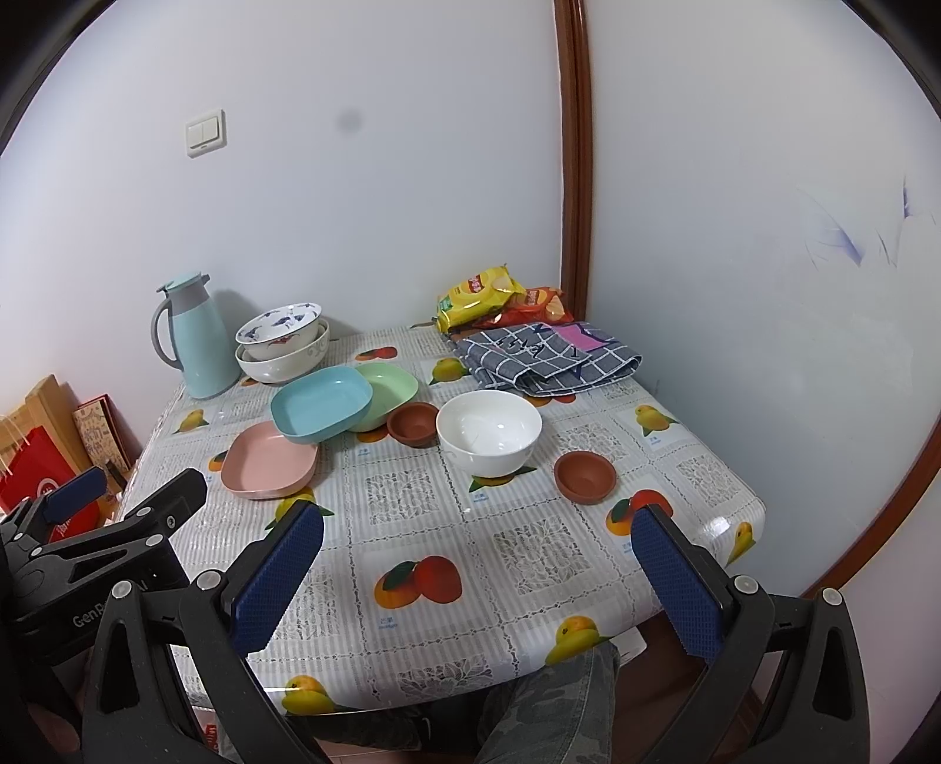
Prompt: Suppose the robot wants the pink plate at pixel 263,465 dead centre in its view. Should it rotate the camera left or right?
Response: left

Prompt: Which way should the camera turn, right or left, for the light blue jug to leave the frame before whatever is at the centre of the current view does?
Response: right

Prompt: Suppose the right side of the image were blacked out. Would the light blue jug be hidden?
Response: no

